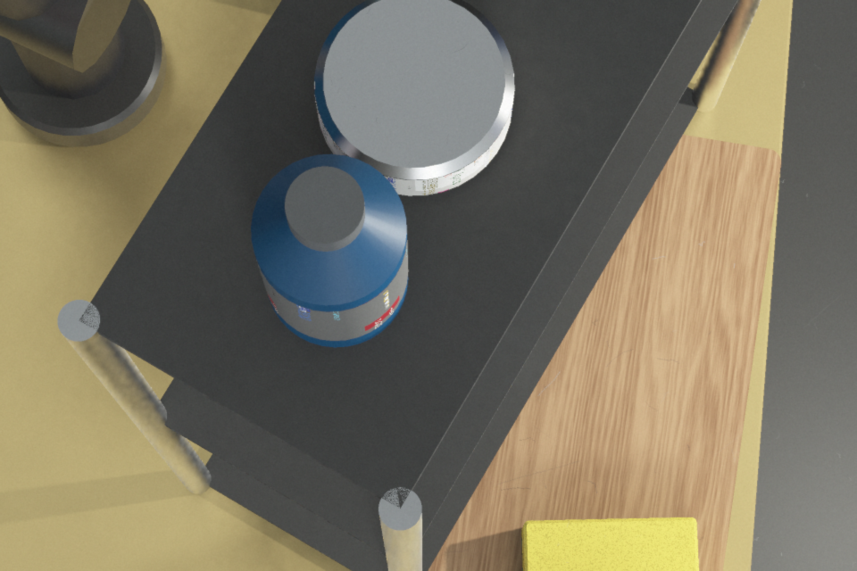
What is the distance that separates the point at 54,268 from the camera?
4.944ft

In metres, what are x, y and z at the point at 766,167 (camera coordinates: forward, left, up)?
(1.522, -0.228, 0.080)

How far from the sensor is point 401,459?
0.952m

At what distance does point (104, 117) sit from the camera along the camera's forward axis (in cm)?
149.3

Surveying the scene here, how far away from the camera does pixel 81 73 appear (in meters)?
1.451

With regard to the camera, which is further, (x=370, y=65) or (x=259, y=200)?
(x=370, y=65)

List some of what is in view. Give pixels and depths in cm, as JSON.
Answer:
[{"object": "bottle", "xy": [332, 249], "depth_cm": 85.4}]

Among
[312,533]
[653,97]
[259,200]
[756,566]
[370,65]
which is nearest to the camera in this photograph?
[259,200]

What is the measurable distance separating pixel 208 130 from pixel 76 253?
54.6 centimetres

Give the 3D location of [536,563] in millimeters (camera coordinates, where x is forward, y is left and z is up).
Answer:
(1429, -69, -176)

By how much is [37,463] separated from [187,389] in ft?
0.965

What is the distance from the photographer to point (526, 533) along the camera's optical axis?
4.703ft

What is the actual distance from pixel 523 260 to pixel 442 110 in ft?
0.247

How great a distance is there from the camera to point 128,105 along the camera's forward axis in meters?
1.495

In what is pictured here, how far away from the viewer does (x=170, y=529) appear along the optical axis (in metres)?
1.469

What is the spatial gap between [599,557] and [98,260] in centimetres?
38.8

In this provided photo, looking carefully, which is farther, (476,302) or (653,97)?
(653,97)

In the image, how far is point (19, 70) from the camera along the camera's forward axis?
1.500m
